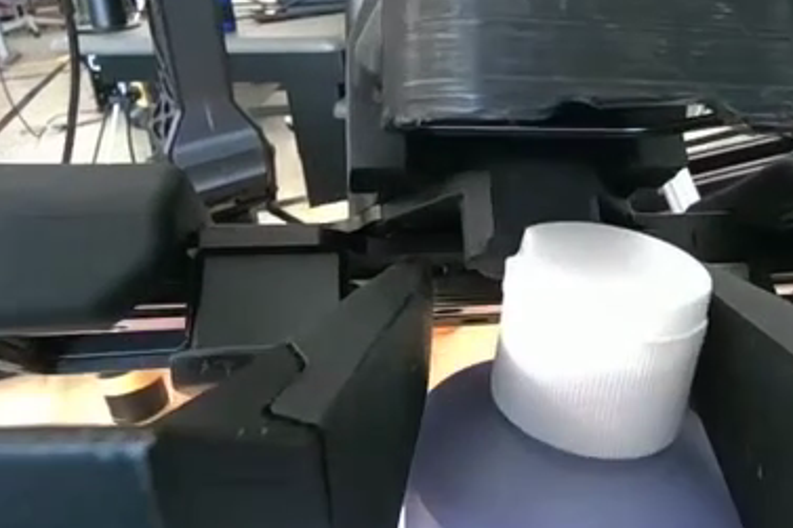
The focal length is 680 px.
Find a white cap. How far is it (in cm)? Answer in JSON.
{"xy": [606, 291], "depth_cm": 8.1}
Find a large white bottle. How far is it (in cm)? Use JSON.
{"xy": [564, 453], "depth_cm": 8.5}
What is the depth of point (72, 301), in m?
0.09
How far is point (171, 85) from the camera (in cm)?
44.7
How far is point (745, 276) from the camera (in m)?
0.14
